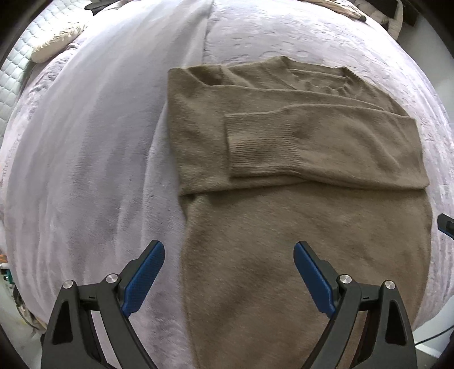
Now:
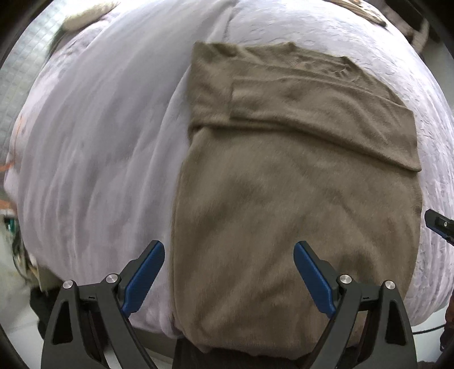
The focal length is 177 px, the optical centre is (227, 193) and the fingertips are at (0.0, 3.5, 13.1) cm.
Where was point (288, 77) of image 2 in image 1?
[291, 104]
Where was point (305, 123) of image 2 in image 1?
[321, 167]
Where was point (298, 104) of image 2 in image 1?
[310, 143]
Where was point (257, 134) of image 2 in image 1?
[266, 193]
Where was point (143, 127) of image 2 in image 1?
[122, 194]
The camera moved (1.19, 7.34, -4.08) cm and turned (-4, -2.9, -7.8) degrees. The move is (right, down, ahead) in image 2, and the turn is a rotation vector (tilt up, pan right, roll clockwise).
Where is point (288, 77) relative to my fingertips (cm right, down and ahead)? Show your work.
Match in image 1: (291, 104)
Lens distortion: too large to triangulate
Depth ≈ 23.3 cm
Right of the camera ≈ 10.2 cm
Down from the camera ≈ -19.4 cm
From the fingertips = (right, down, depth) - fingertips = (10.2, -19.4, 23.3) - (0.0, 3.5, 13.1) = (10.2, -22.9, 10.2) cm
Would the fingertips close on that exact spot? no
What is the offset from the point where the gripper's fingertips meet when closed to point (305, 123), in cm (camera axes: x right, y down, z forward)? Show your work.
Match in image 1: (321, 167)
Lens distortion: too large to triangulate
Depth ≈ 21.7 cm
Right of the camera ≈ 11.1 cm
Down from the camera ≈ -10.0 cm
From the fingertips = (right, down, depth) - fingertips = (11.1, -10.0, 21.7) - (0.0, 3.5, 13.1) = (11.1, -13.5, 8.6) cm
Would the fingertips close on that exact spot? no
